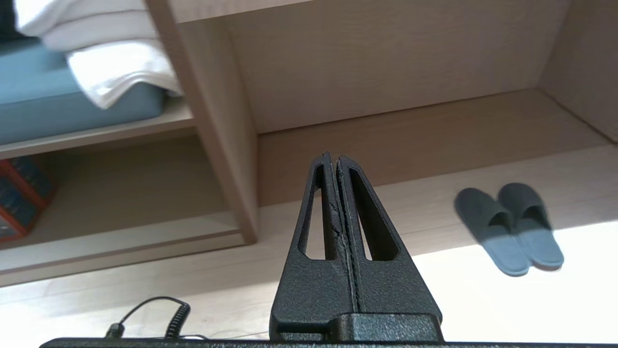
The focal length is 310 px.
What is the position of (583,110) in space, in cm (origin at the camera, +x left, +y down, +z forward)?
(-95.0, -22.0, 107.7)

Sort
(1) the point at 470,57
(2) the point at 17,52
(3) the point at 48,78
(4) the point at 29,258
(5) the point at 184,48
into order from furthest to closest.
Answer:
(1) the point at 470,57 > (4) the point at 29,258 > (2) the point at 17,52 > (3) the point at 48,78 > (5) the point at 184,48

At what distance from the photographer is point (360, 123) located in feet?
4.07

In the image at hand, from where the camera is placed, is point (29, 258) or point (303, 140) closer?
point (29, 258)

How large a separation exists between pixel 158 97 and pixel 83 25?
0.19 m

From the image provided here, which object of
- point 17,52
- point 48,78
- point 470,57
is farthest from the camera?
point 470,57

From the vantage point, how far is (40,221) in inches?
37.26

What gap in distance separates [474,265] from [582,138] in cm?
66.0

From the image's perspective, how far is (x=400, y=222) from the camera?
88.8 cm

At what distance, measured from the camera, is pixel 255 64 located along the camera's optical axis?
1.08 meters

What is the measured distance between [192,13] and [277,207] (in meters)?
0.61

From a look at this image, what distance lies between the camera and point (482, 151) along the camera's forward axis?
3.438ft

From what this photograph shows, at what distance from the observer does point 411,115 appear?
1233mm

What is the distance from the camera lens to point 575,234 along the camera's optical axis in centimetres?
79.3

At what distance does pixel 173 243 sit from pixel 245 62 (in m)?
0.64

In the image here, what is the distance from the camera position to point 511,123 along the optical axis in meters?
1.13

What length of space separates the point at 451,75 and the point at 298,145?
2.106 feet

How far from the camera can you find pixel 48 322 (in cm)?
78.9

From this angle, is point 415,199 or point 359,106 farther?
point 359,106

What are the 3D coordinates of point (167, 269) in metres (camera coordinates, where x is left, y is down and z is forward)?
(0.399, 0.267, 0.864)

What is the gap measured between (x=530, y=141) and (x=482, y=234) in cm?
46.6

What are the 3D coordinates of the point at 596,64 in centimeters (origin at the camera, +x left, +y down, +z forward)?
(-92.8, -35.5, 100.9)

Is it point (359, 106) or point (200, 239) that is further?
point (359, 106)
